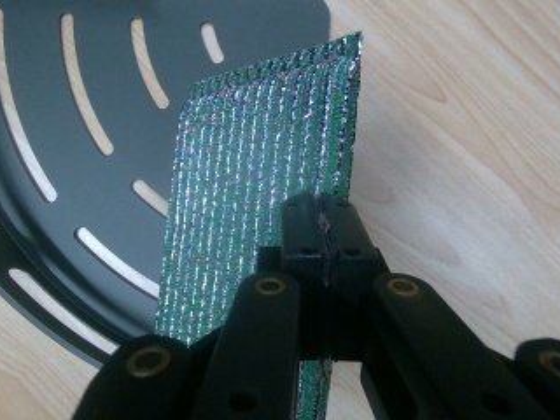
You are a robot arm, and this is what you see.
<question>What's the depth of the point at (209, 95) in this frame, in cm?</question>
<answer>around 17.5 cm</answer>
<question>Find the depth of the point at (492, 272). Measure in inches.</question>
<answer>around 8.3 in</answer>
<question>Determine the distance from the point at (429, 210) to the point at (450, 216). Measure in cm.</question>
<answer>around 1.2 cm</answer>
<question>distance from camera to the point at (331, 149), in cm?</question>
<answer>around 11.7 cm</answer>
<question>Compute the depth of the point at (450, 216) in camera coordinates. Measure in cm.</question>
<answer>around 21.2 cm</answer>
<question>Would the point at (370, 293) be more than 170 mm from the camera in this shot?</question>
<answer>nope</answer>
